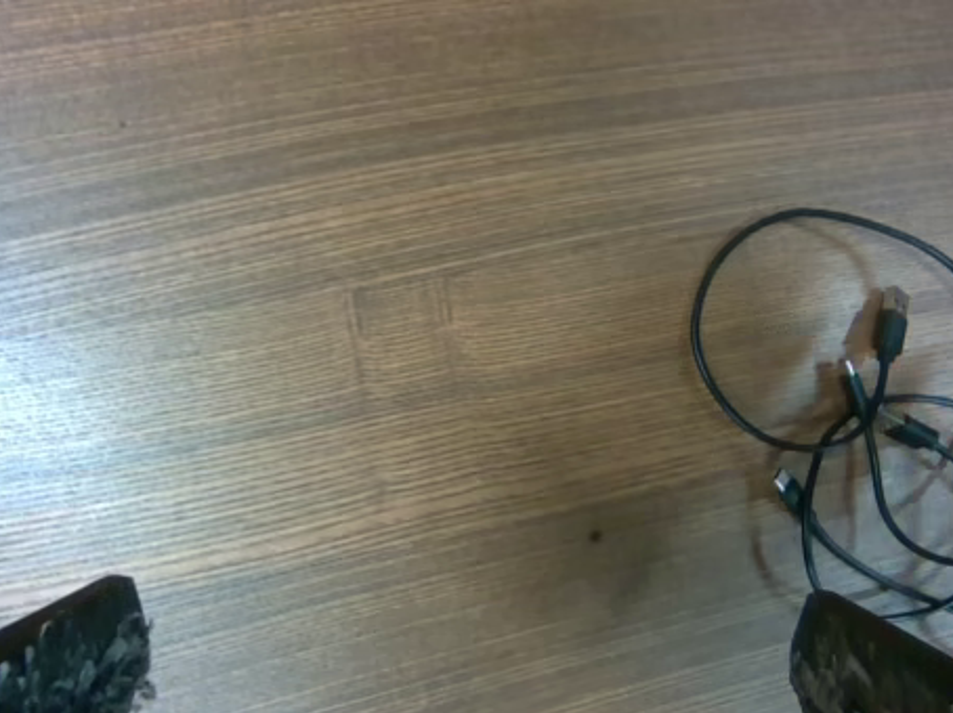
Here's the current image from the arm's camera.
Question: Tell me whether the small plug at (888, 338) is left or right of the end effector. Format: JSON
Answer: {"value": "right"}

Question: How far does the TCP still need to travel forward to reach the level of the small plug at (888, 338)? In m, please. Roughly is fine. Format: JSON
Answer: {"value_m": 0.21}

